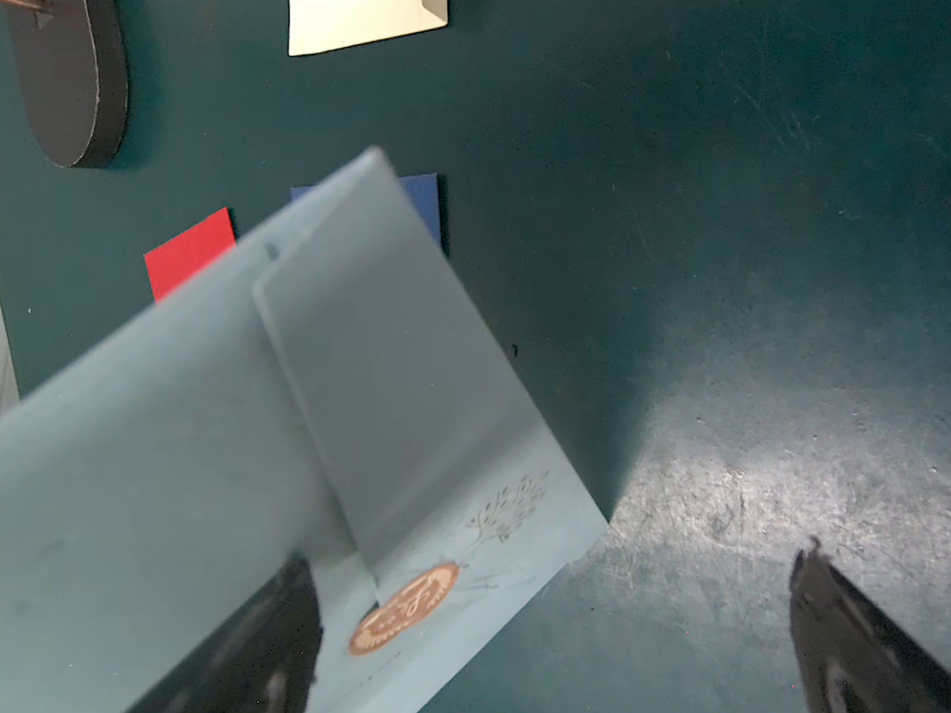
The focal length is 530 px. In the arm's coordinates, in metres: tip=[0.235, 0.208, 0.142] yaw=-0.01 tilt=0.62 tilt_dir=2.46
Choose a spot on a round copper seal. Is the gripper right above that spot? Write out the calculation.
Round copper seal: at (423, 595)
Going straight down, the gripper lands at: (709, 401)
Error right in the image ~ -0.049 m
Error up in the image ~ -0.028 m
Image right, in the arm's axes = (cos(yaw), sin(yaw)) = (cos(-0.01), sin(-0.01)) = (1.000, -0.010)
Image up, in the arm's axes = (-sin(yaw), cos(yaw)) = (0.010, 1.000)
Move = error right * image right + error up * image up = -0.049 * (1.000, -0.010) + (-0.028) * (0.010, 1.000) = (-0.049, -0.028) m
Target = tip + move = (0.235, 0.208) + (-0.049, -0.028) = (0.186, 0.180) m
Length of the move = sqrt((-0.049)**2 + (-0.028)**2) = 0.056 m
Lined up (within 0.02 m)? 0.056 >= 0.02, so no
